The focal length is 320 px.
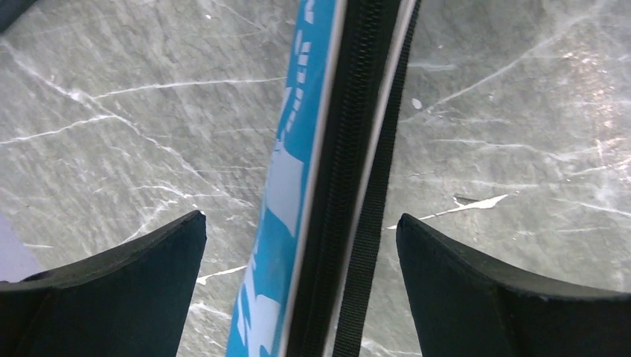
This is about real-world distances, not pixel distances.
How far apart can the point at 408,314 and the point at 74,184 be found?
398 mm

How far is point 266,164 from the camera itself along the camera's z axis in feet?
0.915

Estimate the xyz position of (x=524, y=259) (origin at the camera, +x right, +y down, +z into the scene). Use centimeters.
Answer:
(15.6, 5.8, 23.6)

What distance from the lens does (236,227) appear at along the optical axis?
0.317 m

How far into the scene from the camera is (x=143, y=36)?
0.897ft

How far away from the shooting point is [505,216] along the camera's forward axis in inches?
9.04

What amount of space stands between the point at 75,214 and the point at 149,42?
256 millimetres

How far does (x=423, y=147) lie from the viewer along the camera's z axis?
0.758 ft

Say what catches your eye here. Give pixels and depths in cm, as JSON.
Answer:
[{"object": "black zipper", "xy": [346, 149], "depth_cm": 9.8}]

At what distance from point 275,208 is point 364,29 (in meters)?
0.072

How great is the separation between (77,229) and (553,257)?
1.671 ft

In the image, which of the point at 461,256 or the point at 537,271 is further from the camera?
the point at 537,271

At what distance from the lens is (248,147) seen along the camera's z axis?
0.279 meters

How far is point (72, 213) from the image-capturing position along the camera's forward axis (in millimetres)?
398

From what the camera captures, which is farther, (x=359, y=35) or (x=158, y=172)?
(x=158, y=172)

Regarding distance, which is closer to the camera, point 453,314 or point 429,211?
point 453,314

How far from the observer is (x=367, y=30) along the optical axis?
0.294ft

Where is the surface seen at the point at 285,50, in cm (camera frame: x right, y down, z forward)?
(-2.2, -9.7, 23.8)
